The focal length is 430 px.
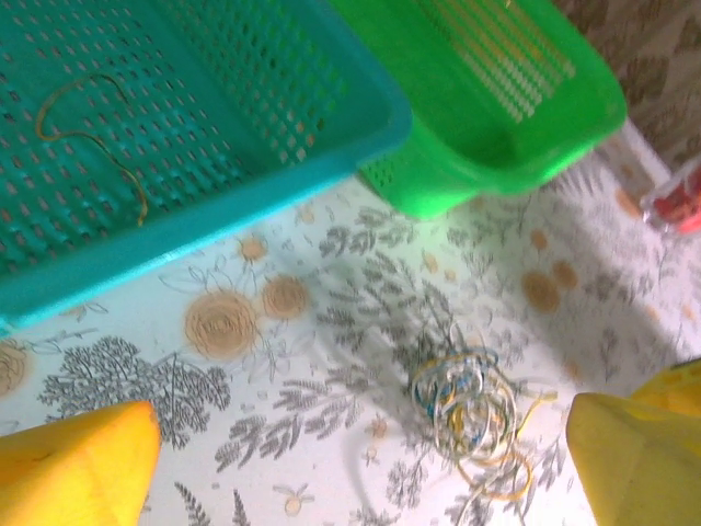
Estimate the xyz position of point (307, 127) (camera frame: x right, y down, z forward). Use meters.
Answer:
(-0.030, -0.086, 0.269)

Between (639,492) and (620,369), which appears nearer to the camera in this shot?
(639,492)

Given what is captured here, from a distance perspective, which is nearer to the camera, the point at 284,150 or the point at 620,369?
the point at 284,150

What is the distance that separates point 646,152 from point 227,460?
0.618 metres

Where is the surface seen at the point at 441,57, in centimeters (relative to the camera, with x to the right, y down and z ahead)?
(9.3, -21.9, 45.2)

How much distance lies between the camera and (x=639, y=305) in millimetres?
405

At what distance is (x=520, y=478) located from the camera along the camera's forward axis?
274mm

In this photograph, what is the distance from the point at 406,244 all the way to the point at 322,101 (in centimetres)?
12.4

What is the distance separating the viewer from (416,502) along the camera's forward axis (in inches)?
9.55

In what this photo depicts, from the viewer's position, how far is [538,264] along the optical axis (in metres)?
0.375

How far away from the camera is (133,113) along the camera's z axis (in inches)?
11.11

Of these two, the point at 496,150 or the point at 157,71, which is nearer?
the point at 157,71

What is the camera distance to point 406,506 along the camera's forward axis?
239 mm

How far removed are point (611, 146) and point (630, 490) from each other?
56.2 centimetres

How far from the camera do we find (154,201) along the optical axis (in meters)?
0.259

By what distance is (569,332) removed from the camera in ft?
1.153

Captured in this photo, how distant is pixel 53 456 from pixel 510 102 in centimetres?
46.4

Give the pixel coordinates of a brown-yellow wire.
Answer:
(83,134)
